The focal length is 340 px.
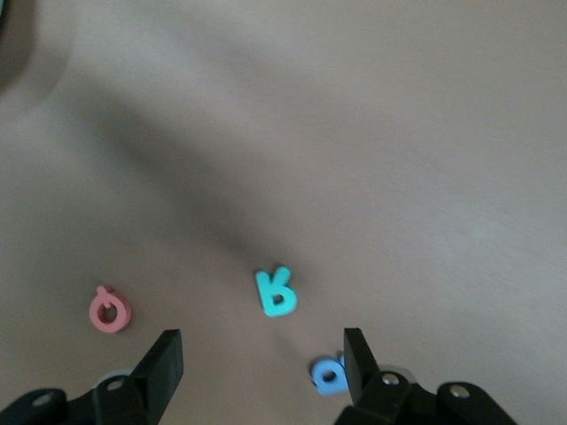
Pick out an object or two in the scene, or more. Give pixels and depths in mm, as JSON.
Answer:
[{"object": "teal letter", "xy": [275, 292], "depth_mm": 255}]

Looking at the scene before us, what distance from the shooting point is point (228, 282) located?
0.878 feet

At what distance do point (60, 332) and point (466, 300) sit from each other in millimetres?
327

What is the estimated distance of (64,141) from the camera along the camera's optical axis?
283mm

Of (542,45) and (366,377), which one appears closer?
(366,377)

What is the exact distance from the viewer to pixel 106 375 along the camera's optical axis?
283mm

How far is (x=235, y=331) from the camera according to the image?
0.268 meters

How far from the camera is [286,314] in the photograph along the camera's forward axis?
0.262m

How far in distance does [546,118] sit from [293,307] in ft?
0.730

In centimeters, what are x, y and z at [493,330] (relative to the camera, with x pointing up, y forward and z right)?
(-8.4, 24.3, 14.8)

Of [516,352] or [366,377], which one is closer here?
[366,377]

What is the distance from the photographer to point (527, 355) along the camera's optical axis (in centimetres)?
24.0

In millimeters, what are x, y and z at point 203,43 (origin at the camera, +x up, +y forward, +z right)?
(132, 264, -64)

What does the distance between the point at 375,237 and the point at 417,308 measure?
0.060 meters

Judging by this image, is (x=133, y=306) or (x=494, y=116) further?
(x=133, y=306)

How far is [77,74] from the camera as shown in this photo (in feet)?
0.918

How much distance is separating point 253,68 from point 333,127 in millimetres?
76

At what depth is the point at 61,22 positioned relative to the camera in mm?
280
